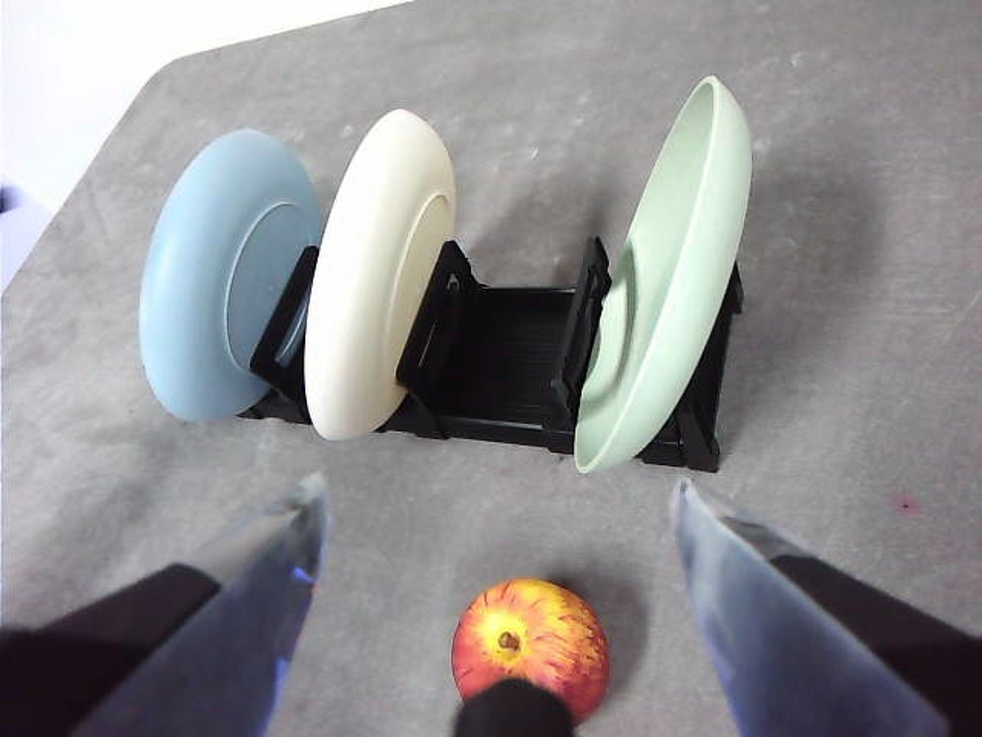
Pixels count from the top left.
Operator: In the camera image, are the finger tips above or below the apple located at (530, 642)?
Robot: above
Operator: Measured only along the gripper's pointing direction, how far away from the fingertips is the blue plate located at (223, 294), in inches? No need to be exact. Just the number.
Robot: 11
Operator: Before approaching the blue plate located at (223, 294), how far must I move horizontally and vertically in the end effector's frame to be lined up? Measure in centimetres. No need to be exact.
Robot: left: 17 / down: 4
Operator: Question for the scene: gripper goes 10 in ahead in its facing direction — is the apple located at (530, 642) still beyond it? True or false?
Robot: false
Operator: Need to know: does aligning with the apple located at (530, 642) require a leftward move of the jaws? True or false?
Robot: false
